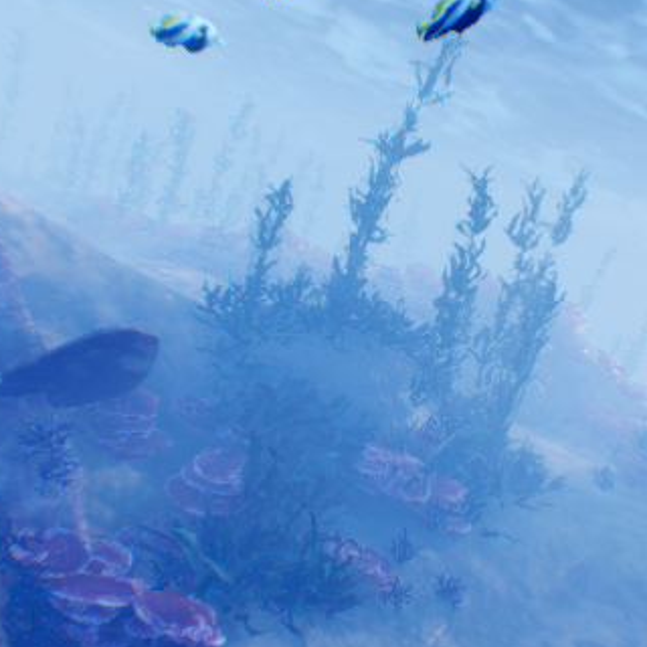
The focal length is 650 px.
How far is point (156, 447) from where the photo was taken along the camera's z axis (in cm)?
1101

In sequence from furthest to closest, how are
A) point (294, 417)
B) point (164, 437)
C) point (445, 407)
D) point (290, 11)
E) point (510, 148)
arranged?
1. point (510, 148)
2. point (290, 11)
3. point (445, 407)
4. point (294, 417)
5. point (164, 437)

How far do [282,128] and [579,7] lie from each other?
6163 centimetres

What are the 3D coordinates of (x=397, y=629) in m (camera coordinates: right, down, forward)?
(1.12, 4.42, 9.21)

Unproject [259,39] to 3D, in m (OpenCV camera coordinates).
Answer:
(-3.29, -16.19, 38.17)

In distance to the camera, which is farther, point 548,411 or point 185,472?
point 548,411

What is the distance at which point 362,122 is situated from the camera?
2069 inches

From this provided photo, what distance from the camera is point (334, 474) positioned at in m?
11.9

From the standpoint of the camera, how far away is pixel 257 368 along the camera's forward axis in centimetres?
1244

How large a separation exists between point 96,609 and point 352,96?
4115 centimetres

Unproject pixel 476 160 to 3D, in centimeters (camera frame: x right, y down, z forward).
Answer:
(1239, -1294, 5032)

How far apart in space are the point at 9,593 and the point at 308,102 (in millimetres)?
49905

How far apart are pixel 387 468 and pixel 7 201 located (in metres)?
8.74

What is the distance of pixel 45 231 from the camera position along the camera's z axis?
516 inches

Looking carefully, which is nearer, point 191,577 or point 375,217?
point 191,577

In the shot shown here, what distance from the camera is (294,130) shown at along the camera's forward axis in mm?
74982

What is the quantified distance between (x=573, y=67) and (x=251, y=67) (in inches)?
1157

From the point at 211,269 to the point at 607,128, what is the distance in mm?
19376

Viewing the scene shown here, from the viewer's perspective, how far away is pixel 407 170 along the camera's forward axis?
7331cm

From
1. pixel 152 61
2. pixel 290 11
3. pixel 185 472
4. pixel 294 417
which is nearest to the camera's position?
pixel 185 472

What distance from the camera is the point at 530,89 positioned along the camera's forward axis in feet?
91.2

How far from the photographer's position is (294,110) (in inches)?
2359

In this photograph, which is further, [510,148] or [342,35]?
[510,148]
